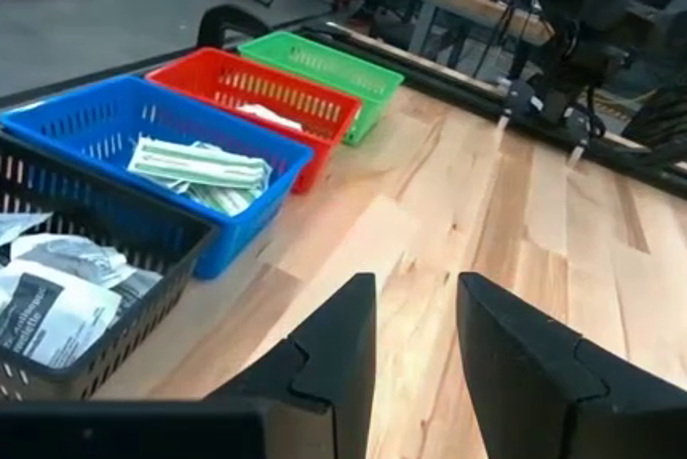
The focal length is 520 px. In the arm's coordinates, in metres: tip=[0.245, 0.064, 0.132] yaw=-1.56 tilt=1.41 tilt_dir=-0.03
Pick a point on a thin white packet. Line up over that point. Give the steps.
Thin white packet: at (47, 314)
Going straight down, the gripper lands: below the picture
Offset right in the picture ~ -0.130 m
Offset up in the picture ~ 0.088 m
Picture right, in the arm's axes = (cos(yaw), sin(yaw)) = (cos(-1.56), sin(-1.56)) = (0.011, -1.000)
Picture up, in the arm's axes = (-sin(yaw), cos(yaw)) = (1.000, 0.011)
Move = offset right * picture right + offset up * picture up = -0.130 * (0.011, -1.000) + 0.088 * (1.000, 0.011) = (0.087, 0.131) m
Target = tip + move = (0.245, 0.064) + (0.087, 0.131) = (0.332, 0.195) m
Length of the move = sqrt(0.087**2 + 0.131**2) = 0.157 m
Lined up before the move (within 0.02 m)? 0.157 >= 0.02, so no
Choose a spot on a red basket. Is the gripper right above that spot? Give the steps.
Red basket: at (214, 77)
Going straight down, the gripper lands: below the picture
Offset right in the picture ~ -0.141 m
Offset up in the picture ~ 0.396 m
Picture right, in the arm's axes = (cos(yaw), sin(yaw)) = (cos(-1.56), sin(-1.56)) = (0.011, -1.000)
Picture up, in the arm's axes = (-sin(yaw), cos(yaw)) = (1.000, 0.011)
Move = offset right * picture right + offset up * picture up = -0.141 * (0.011, -1.000) + 0.396 * (1.000, 0.011) = (0.394, 0.145) m
Target = tip + move = (0.245, 0.064) + (0.394, 0.145) = (0.639, 0.209) m
Length of the move = sqrt(0.394**2 + 0.145**2) = 0.420 m
Lined up (within 0.02 m)? 0.420 >= 0.02, so no
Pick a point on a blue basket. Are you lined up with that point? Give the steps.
Blue basket: at (90, 122)
Going straight down, the gripper lands: below the picture
Offset right in the picture ~ -0.185 m
Offset up in the picture ~ 0.247 m
Picture right, in the arm's axes = (cos(yaw), sin(yaw)) = (cos(-1.56), sin(-1.56)) = (0.011, -1.000)
Picture up, in the arm's axes = (-sin(yaw), cos(yaw)) = (1.000, 0.011)
Move = offset right * picture right + offset up * picture up = -0.185 * (0.011, -1.000) + 0.247 * (1.000, 0.011) = (0.245, 0.188) m
Target = tip + move = (0.245, 0.064) + (0.245, 0.188) = (0.490, 0.252) m
Length of the move = sqrt(0.245**2 + 0.188**2) = 0.309 m
Lined up (within 0.02 m)? 0.309 >= 0.02, so no
